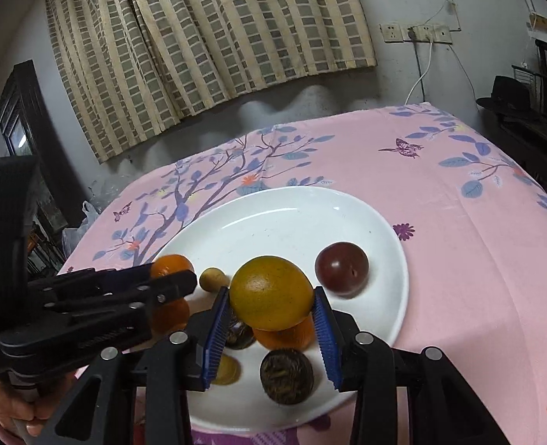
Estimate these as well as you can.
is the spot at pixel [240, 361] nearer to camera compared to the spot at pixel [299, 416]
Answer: No
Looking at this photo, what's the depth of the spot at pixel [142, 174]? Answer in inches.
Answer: 46.4
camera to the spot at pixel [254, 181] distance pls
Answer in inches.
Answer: 15.1
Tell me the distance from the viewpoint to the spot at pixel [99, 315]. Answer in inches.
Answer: 3.3
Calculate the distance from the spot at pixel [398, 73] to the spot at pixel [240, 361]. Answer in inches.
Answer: 42.4
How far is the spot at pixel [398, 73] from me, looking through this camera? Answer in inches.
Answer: 29.5
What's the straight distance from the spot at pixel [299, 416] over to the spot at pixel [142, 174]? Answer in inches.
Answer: 53.8
